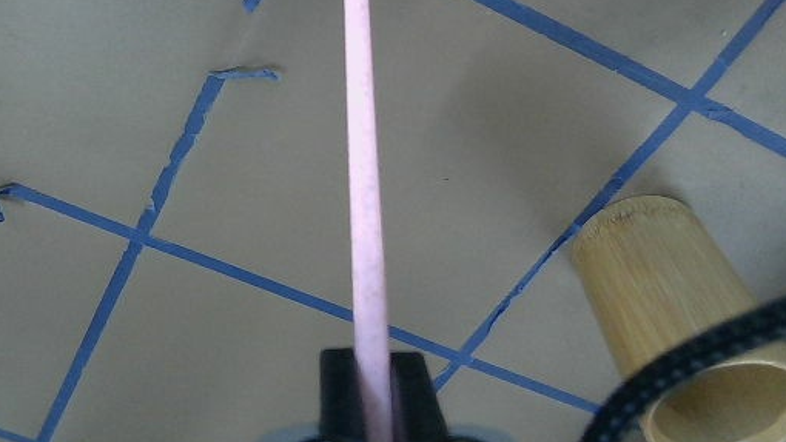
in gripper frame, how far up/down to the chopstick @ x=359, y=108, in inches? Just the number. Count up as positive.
2.5

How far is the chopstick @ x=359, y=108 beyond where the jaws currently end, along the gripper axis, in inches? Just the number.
1.2

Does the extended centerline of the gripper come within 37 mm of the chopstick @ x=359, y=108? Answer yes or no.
No

